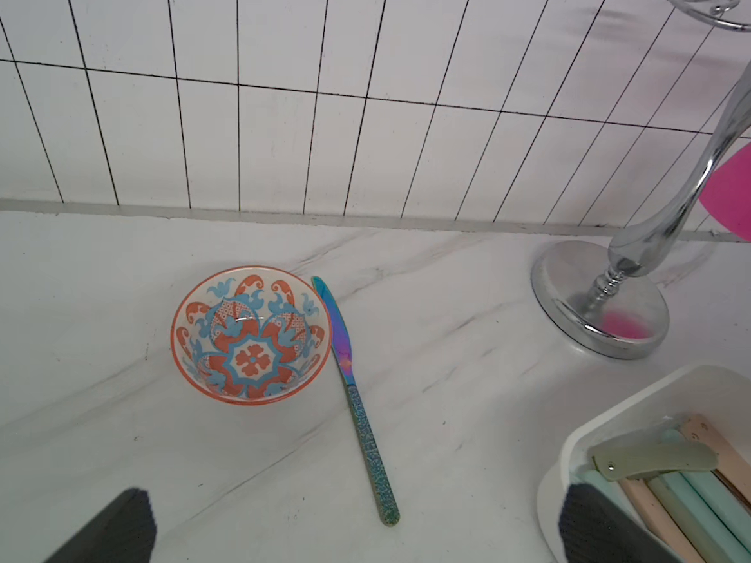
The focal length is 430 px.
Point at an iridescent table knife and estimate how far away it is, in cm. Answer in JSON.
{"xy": [380, 483], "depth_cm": 32.2}
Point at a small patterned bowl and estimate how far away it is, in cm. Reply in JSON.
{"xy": [251, 324], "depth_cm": 38.5}
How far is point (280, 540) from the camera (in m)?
0.293
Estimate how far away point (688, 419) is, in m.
0.392
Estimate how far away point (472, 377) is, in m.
0.402
